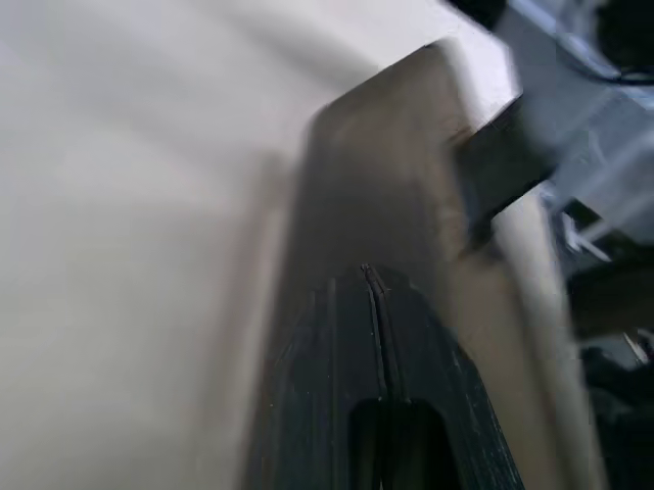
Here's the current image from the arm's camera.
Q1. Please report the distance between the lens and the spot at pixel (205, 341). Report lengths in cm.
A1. Around 14.7 centimetres.

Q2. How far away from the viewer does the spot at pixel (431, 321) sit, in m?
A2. Around 0.072 metres.

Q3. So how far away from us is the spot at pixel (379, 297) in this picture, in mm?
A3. Around 75 millimetres.

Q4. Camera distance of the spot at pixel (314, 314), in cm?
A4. Around 7.1 centimetres.

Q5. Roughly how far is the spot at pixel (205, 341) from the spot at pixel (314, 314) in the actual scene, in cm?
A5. Around 9.0 centimetres.

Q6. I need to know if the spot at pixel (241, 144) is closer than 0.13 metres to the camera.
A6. No.

